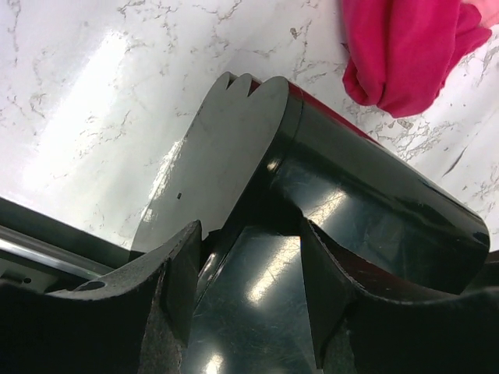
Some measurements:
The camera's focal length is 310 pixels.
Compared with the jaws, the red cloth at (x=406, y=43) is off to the right.
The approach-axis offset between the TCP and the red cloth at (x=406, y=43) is 19.0 cm.
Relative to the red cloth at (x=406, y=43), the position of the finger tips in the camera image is lower.
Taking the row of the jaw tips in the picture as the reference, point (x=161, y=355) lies below it.
